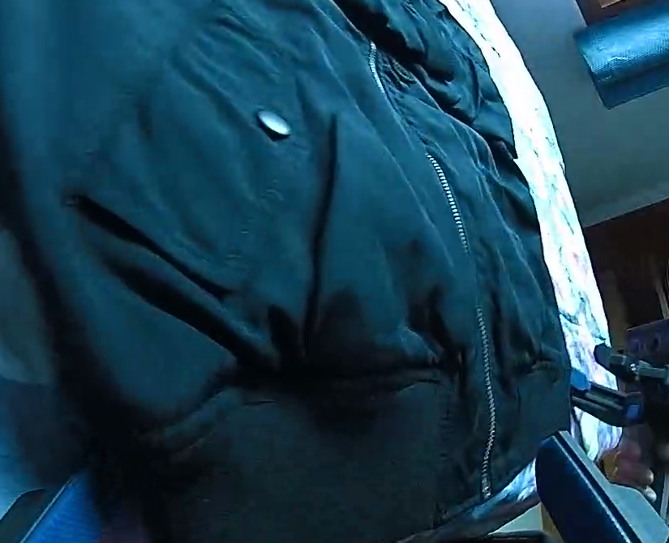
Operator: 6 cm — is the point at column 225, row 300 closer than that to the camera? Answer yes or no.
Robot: no
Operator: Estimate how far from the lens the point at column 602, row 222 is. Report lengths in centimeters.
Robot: about 245.6 cm
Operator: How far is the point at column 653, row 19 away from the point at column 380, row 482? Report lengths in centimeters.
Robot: about 153.4 cm
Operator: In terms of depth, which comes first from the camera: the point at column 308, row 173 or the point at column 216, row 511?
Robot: the point at column 216, row 511
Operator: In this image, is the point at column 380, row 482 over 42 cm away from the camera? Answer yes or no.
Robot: no
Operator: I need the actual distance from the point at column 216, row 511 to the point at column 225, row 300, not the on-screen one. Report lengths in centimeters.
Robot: about 5.6 cm
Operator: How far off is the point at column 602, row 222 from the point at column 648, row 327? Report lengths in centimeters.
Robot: about 233.9 cm
